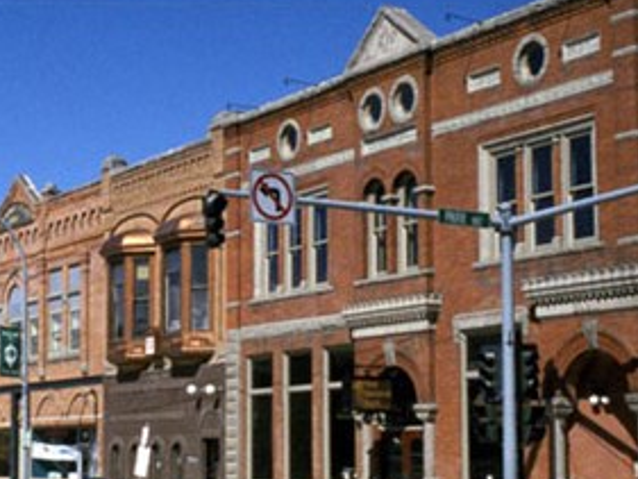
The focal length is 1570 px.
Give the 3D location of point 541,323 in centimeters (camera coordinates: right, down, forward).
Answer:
(424, 161, 3072)

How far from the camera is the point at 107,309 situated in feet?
152

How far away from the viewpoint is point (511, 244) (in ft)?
91.7

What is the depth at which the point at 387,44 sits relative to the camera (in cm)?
3662

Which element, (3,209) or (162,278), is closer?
(162,278)

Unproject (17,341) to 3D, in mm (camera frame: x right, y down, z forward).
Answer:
(-9390, 3185, 48400)

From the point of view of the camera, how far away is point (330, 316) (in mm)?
36915

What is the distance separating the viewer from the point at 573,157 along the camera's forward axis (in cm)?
3085

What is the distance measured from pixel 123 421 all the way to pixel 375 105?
47.2ft

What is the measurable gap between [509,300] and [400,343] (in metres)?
7.22

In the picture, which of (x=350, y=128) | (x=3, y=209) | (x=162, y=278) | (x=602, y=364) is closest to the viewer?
(x=602, y=364)

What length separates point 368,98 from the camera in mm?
36306

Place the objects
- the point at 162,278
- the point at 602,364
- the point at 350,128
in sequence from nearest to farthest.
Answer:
the point at 602,364, the point at 350,128, the point at 162,278

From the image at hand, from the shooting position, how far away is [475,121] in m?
33.0

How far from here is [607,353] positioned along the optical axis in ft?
95.6

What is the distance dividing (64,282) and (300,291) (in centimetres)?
1428

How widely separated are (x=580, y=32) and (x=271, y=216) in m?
7.91

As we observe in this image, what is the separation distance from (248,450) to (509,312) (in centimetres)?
1398

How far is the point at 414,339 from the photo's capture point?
34.0 metres

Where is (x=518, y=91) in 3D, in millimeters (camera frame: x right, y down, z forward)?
(3953, -2936, 31975)

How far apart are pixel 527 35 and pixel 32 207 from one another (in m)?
25.1

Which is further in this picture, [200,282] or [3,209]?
[3,209]
